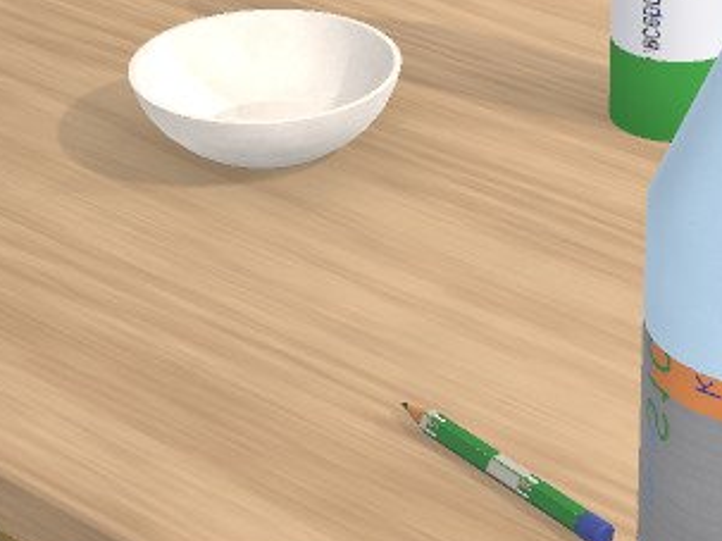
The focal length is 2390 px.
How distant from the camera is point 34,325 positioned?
950mm

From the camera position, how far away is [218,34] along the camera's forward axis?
1114mm

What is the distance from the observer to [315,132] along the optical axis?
1.023 m

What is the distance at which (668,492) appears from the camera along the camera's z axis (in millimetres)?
651

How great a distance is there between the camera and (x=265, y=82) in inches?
43.92

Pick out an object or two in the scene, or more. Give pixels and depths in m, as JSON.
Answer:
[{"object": "pencil", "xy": [513, 477], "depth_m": 0.833}, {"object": "bowl", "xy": [265, 84], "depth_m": 1.115}]

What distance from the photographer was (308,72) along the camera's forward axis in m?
1.114

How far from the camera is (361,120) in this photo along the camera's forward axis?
1.038m

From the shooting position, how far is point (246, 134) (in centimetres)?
101.8
